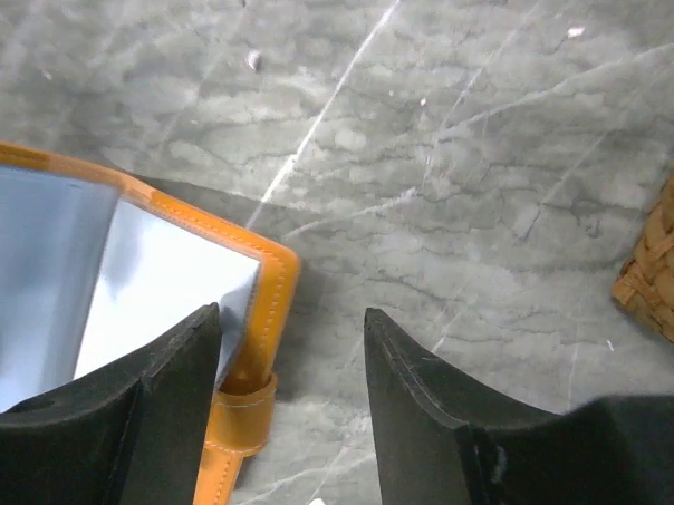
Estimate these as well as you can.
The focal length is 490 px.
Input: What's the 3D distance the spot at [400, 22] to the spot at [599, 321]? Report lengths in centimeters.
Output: ~11.4 centimeters
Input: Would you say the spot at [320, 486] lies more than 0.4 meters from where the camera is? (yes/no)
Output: No
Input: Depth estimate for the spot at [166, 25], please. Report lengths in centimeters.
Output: ~15.8 centimeters
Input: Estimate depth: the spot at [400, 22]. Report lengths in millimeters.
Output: ~152 millimeters
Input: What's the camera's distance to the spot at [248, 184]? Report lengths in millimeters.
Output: ~163 millimeters
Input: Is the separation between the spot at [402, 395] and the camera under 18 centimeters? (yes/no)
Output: Yes
